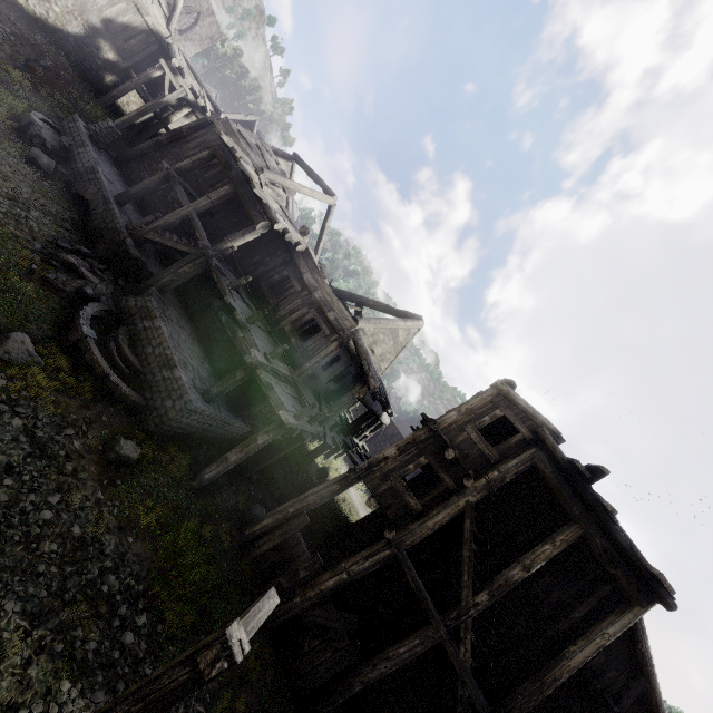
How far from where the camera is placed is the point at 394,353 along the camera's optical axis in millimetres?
19516

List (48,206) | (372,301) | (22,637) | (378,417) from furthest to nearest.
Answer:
(378,417) > (372,301) > (48,206) > (22,637)

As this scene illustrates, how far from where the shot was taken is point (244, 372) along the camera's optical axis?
37.3 ft

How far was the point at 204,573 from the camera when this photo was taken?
8.49m

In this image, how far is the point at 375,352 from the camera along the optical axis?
1791 cm

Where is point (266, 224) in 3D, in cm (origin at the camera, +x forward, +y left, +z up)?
(1332, 335, 493)

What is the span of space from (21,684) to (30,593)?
1.24 meters

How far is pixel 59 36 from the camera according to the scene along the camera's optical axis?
18.7m

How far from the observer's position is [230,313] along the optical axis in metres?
12.3

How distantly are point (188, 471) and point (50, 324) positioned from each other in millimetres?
5483

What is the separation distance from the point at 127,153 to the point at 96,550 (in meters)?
18.9

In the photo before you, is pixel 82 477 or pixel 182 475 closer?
pixel 82 477

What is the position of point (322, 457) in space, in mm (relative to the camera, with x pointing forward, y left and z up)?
(19969, 1903, -5647)

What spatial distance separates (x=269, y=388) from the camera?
1094 cm

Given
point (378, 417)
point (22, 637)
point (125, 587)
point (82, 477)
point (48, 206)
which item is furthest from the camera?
point (378, 417)

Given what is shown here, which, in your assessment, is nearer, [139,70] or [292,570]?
[292,570]

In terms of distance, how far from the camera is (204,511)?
33.5ft

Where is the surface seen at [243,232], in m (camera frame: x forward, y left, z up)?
(13.06, 4.14, 4.55)

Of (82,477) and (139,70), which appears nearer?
(82,477)

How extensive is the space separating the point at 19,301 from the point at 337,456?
59.2 ft

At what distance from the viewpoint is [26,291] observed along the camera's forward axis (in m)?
9.56

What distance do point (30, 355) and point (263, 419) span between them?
8.48 meters

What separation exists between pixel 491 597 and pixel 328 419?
711 cm
